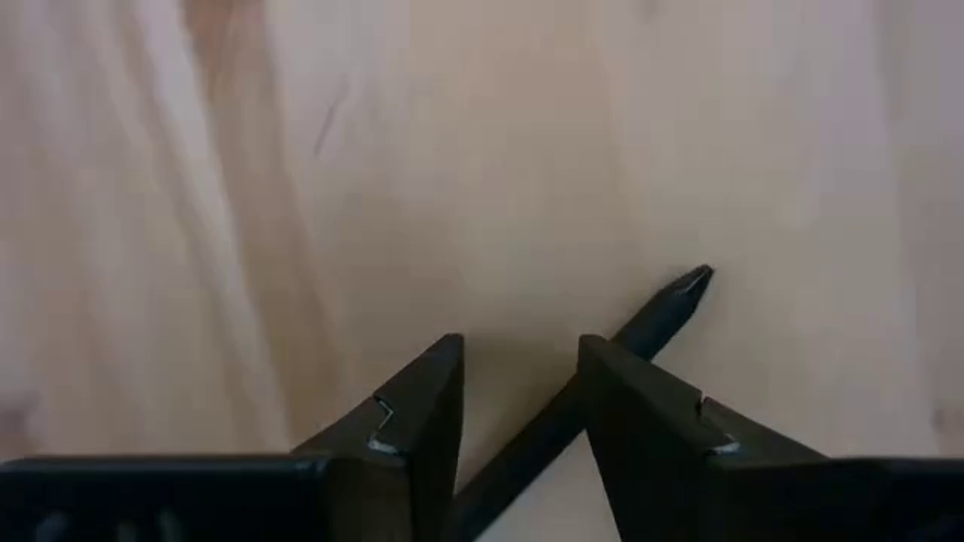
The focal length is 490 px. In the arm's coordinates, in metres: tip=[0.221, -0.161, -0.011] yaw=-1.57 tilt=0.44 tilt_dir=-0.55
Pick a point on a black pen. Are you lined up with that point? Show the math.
Black pen: pixel (661, 307)
Going straight down, the gripper lands at: (516, 353)
Offset right in the picture ≈ 0.035 m
Offset up in the picture ≈ 0.011 m
Picture right, in the arm's axes = (cos(yaw), sin(yaw)) = (cos(-1.57), sin(-1.57)) = (0.001, -1.000)
Picture up, in the arm's axes = (-sin(yaw), cos(yaw)) = (1.000, 0.001)
Move = offset right × picture right + offset up × picture up = 0.035 × (0.001, -1.000) + 0.011 × (1.000, 0.001) = (0.011, -0.035) m
New position = tip + move = (0.221, -0.161) + (0.011, -0.035) = (0.232, -0.196) m
Length of the move = √(0.011² + (-0.035)²) = 0.037 m
Lined up (within 0.02 m)? 0.037 ≥ 0.02, so no
